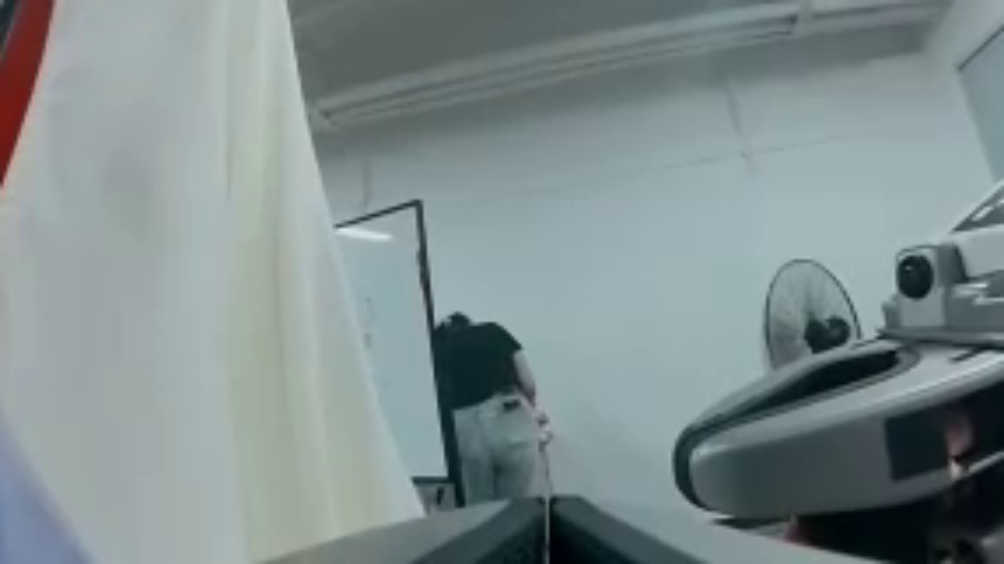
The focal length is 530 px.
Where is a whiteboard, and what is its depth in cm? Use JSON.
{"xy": [386, 253], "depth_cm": 171.0}
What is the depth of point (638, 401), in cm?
295.8
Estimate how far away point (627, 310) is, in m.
3.073
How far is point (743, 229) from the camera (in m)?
3.055
